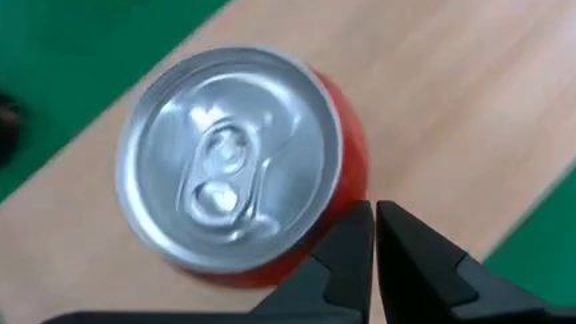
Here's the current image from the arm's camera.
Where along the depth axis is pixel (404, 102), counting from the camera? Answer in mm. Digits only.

223

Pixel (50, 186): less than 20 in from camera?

yes

